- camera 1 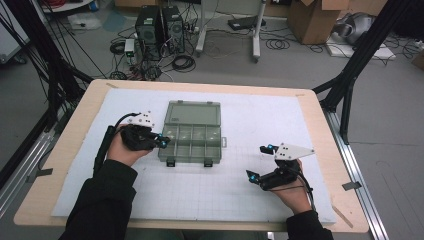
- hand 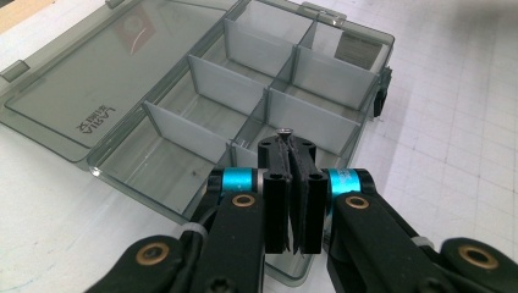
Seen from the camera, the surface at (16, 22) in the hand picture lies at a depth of 10 inches.
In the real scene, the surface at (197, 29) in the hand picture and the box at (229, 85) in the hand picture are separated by 4 inches, point to point.
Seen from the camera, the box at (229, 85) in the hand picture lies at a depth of 8 inches.
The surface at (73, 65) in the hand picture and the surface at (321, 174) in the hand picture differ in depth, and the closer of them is the surface at (321, 174) in the hand picture.
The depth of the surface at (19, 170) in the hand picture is 7 inches.
